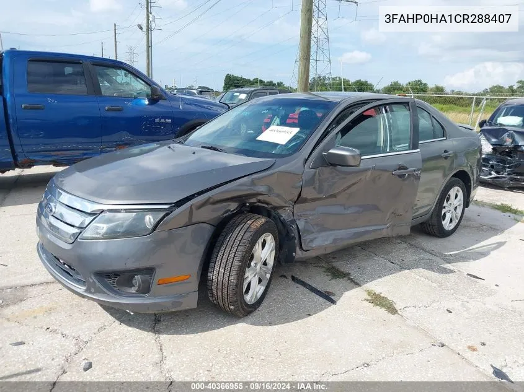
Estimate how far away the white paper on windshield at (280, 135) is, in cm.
365.8
